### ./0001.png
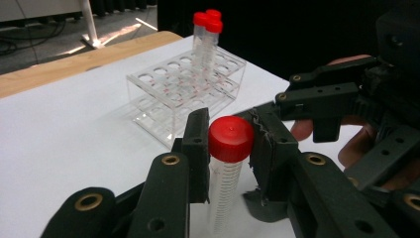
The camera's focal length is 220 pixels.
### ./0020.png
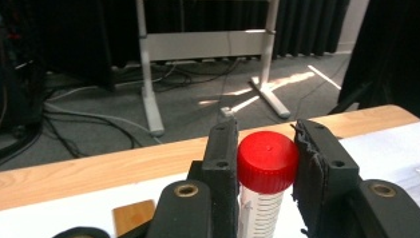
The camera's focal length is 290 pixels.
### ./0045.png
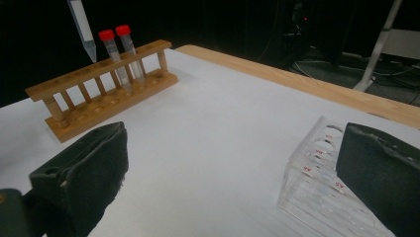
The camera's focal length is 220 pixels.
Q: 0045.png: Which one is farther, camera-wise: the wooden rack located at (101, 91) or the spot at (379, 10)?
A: Of the wooden rack located at (101, 91) and the spot at (379, 10), the one with the larger depth is the spot at (379, 10).
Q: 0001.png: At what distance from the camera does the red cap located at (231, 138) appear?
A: Seen from the camera, the red cap located at (231, 138) lies at a depth of 79 mm.
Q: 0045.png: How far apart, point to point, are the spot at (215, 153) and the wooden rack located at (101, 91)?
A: The direct distance between the spot at (215, 153) and the wooden rack located at (101, 91) works out to 256 mm.
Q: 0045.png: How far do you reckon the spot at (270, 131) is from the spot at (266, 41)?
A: The spot at (266, 41) lies at a distance from the spot at (270, 131) of about 1326 mm.
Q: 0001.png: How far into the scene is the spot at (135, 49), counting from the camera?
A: The distance from the camera to the spot at (135, 49) is 490 mm.
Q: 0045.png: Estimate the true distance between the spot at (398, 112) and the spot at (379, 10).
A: Between the spot at (398, 112) and the spot at (379, 10), the distance is 1763 mm.
